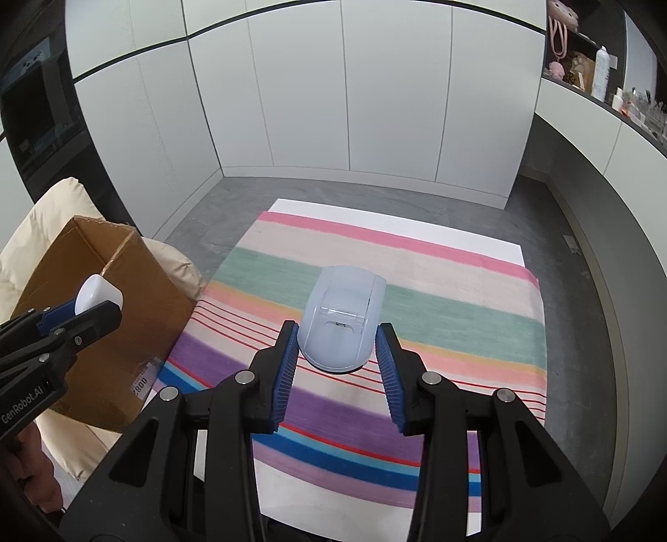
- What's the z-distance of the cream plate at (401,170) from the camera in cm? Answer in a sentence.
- This photo doesn't show any cream plate.
- Camera distance of pixel (243,308) in cm? Answer in a sentence.
- That's 37.7 cm.
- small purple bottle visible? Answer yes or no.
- No.
- Find the striped cloth and give the pixel.
- (437,287)
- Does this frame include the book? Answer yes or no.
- No.
